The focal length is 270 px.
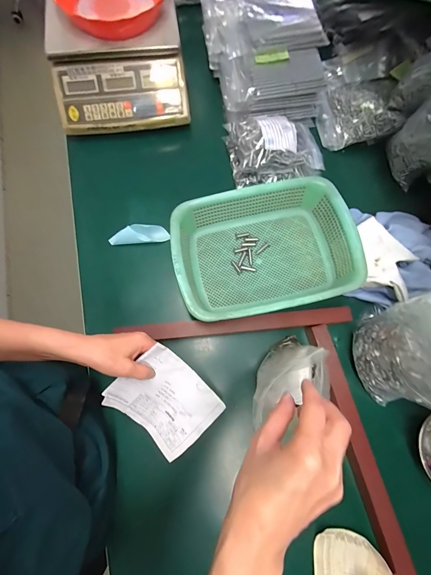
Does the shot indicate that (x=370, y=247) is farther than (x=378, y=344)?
Yes

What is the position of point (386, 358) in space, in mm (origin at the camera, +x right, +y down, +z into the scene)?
(239, 99, 375)

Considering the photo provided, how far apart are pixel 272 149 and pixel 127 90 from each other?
32.0cm

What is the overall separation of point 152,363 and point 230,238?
0.919ft

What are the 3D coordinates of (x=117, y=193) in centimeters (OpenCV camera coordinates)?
(-23.6, -22.6, 64.4)

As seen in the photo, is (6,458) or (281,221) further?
(281,221)

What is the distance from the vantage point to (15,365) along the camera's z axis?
12.84 inches

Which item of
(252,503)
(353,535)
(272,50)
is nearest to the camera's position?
(252,503)

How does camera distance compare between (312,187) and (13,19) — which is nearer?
(312,187)

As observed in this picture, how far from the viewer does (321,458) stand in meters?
0.188

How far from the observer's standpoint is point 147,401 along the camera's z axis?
15.23 inches

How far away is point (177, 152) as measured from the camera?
2.101 feet

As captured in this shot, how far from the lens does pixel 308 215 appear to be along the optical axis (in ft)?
1.723

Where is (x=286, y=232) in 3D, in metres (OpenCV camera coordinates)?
(0.138, -0.108, 0.523)

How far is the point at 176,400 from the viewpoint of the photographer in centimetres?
39.7

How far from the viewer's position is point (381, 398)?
441mm

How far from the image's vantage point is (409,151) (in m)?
0.511

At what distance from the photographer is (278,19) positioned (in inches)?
19.76

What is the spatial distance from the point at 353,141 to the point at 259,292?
38.2 centimetres

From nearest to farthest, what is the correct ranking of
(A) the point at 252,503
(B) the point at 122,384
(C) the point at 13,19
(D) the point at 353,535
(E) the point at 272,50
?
(A) the point at 252,503 → (B) the point at 122,384 → (D) the point at 353,535 → (E) the point at 272,50 → (C) the point at 13,19

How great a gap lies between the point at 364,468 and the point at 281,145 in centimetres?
60.6

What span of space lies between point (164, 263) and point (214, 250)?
102 millimetres

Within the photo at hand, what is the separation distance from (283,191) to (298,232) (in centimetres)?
8.5
